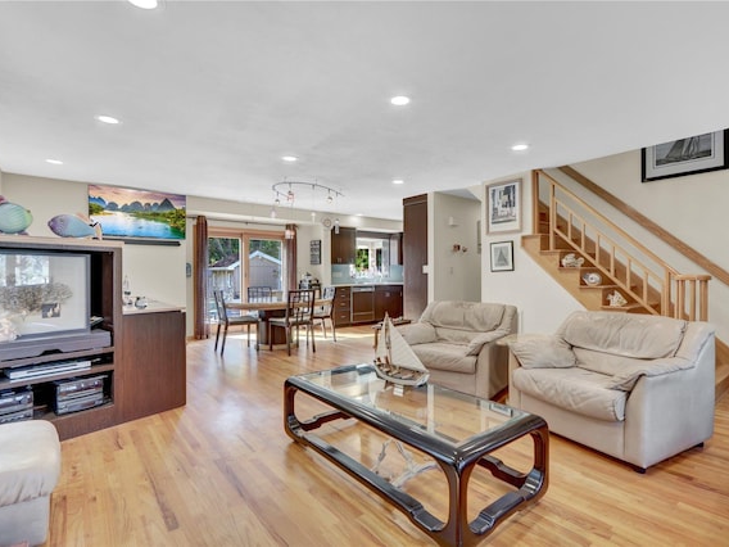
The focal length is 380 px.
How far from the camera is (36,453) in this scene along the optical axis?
68.9 inches

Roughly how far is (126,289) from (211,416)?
5.47 feet

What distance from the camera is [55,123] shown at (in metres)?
3.29

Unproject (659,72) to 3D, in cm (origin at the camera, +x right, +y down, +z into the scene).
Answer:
(182, -124, 228)

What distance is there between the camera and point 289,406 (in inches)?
109

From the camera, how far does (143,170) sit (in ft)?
15.7

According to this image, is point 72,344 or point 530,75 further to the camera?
point 72,344

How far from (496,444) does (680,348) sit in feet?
5.76

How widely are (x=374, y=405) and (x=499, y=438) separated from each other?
73cm

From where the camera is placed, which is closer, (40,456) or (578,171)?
(40,456)

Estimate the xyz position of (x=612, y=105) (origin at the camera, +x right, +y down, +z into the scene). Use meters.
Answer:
(1.86, -1.25, 2.77)

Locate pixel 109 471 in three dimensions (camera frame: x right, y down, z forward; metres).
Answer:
(-1.53, 1.20, 2.38)

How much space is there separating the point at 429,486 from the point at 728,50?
116 inches

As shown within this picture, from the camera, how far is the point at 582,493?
2.02 metres

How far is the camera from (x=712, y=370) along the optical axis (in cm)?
251

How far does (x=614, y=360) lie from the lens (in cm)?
281

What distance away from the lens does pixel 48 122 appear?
326cm

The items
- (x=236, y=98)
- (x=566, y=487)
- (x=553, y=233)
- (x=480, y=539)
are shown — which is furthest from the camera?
(x=553, y=233)

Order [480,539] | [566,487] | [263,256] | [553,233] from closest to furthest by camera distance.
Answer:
[480,539] < [566,487] < [553,233] < [263,256]

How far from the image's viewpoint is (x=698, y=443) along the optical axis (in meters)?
2.46

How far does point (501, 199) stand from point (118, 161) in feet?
15.3

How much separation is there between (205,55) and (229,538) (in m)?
2.48

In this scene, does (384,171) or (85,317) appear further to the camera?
(384,171)
